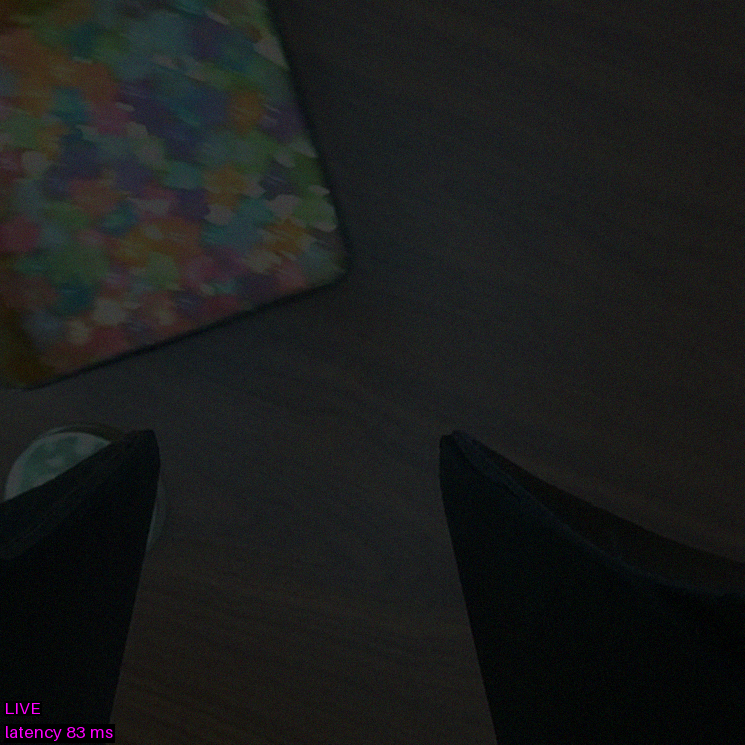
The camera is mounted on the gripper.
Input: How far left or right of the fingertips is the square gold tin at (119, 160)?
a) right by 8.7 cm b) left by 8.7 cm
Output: b) left by 8.7 cm
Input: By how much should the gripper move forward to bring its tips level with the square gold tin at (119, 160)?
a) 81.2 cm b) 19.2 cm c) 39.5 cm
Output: b) 19.2 cm
